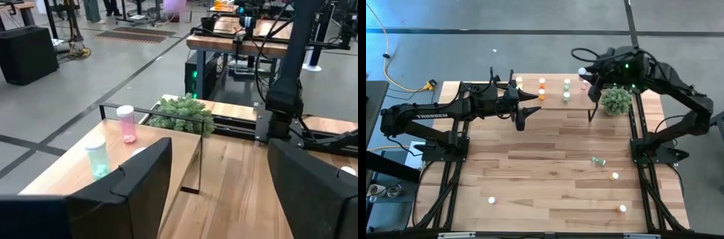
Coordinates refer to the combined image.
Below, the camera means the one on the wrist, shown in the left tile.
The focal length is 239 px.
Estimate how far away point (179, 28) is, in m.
5.14
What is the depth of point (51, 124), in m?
2.10
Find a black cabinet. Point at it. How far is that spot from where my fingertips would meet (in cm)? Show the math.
Where the fingertips would meet: pixel (225, 150), depth ≈ 11.0 cm
Black cabinet: pixel (20, 54), depth ≈ 259.6 cm
Forward = object depth - fingertip depth = 259.6 - 11.0 = 248.6 cm
Right of the fingertips ≈ -201.6 cm
Down from the fingertips ≈ -61.9 cm
Distance = √(forward² + right² + down²) = √(248.6² + (-201.6)² + (-61.9)²) = 326.0 cm
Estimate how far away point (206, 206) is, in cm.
46.7
